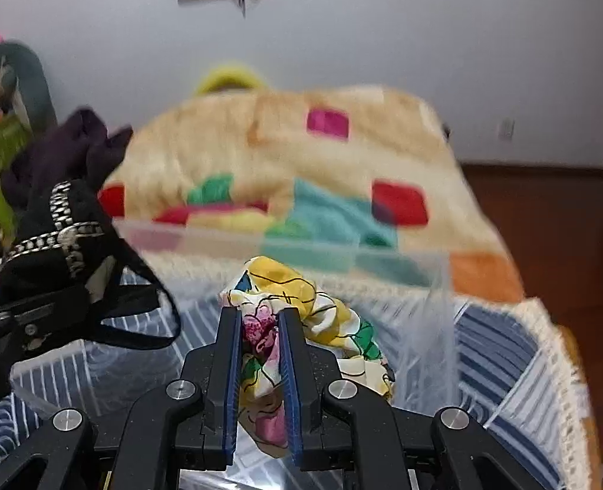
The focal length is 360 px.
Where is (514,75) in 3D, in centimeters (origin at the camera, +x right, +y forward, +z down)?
(99.1, 131.8, -73.9)

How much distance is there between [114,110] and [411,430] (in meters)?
1.75

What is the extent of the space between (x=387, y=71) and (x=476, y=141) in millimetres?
552

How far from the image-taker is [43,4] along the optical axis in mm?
1063

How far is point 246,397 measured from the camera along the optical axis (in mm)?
110

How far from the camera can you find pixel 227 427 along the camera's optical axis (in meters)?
0.07

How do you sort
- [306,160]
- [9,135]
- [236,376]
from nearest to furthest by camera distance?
1. [236,376]
2. [306,160]
3. [9,135]

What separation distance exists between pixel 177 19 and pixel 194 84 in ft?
0.97

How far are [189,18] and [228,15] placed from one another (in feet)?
0.53

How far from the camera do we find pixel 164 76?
1.36 m

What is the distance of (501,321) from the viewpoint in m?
0.25

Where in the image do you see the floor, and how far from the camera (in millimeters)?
[560,206], 1442 millimeters

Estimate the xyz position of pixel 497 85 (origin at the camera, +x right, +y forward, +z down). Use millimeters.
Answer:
(906, 1357, -692)

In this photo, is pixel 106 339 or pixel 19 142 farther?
pixel 19 142

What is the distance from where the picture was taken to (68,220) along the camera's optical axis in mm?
135

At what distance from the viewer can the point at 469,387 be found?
8.36 inches

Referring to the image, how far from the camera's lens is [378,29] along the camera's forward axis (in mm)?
1243

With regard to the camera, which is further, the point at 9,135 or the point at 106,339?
the point at 9,135
